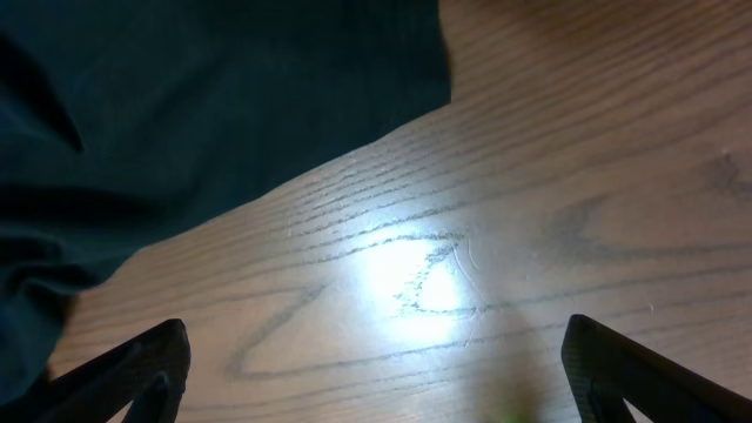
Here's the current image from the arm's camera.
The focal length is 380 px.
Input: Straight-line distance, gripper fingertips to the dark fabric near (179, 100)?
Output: It measures 17.0 centimetres.
